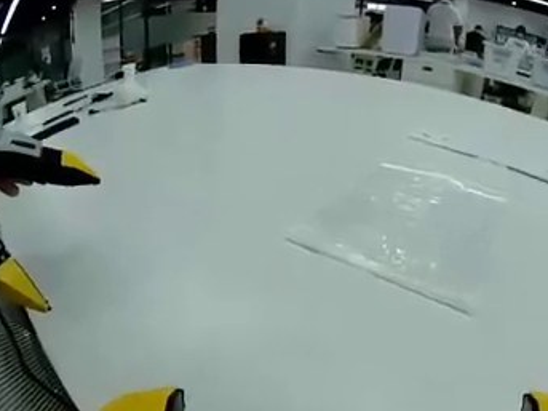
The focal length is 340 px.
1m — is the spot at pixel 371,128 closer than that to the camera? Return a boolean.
true
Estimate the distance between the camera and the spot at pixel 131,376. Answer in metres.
roughly 0.188m
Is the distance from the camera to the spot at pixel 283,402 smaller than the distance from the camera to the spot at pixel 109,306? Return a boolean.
true
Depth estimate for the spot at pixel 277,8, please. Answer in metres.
roughly 2.608m
